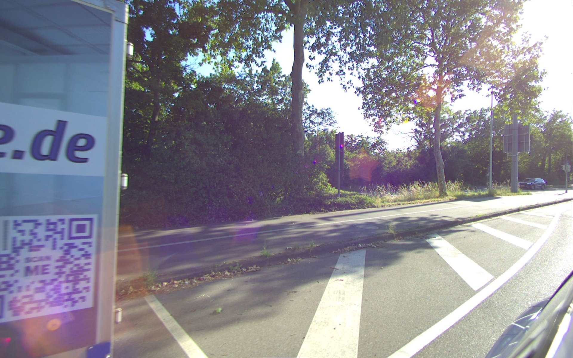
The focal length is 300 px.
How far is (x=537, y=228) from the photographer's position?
350 inches

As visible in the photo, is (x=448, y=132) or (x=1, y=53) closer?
(x=1, y=53)

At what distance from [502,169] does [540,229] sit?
56.4 metres

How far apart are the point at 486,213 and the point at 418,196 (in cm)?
525

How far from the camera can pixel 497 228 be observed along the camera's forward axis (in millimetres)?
9080

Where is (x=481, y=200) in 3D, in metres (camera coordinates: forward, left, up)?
(16.70, -11.20, -1.38)

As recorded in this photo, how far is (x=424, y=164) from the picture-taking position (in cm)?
4948

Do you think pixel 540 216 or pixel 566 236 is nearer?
pixel 566 236

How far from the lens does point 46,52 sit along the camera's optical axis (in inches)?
65.0

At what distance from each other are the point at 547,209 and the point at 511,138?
17660 mm

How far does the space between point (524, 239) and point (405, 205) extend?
620 cm

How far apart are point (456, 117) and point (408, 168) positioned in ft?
28.9

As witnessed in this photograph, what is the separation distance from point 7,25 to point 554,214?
16.7 meters

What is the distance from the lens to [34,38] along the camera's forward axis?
63.8 inches

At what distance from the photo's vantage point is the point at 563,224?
9.77 meters

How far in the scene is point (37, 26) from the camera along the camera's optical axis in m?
1.63

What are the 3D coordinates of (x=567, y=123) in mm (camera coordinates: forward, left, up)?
(57467, -55317, 9661)

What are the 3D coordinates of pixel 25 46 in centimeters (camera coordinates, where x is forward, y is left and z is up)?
(159, 138, 67)

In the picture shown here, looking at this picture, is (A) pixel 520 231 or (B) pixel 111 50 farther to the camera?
(A) pixel 520 231

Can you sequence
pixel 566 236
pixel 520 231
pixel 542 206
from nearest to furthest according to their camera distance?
pixel 566 236
pixel 520 231
pixel 542 206

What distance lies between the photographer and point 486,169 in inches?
2161

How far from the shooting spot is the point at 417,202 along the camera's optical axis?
49.4ft

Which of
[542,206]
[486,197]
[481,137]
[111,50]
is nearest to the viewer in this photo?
[111,50]
